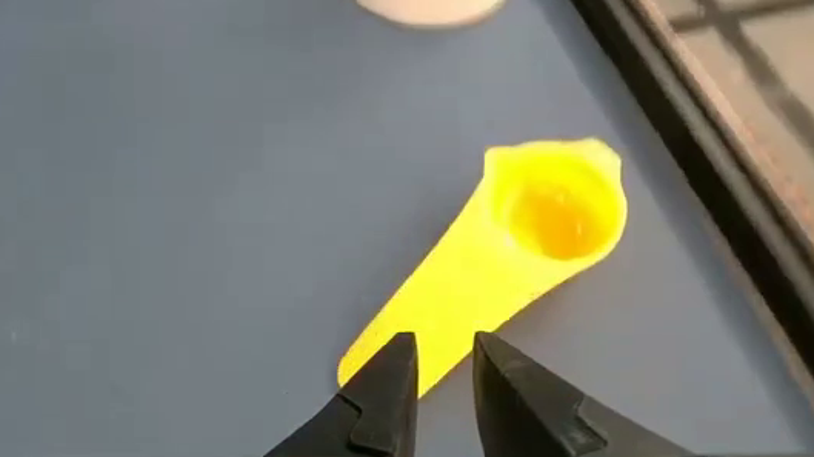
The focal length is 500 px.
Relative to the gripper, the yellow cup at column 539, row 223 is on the right.
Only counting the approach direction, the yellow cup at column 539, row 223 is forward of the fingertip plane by 0.084 m.
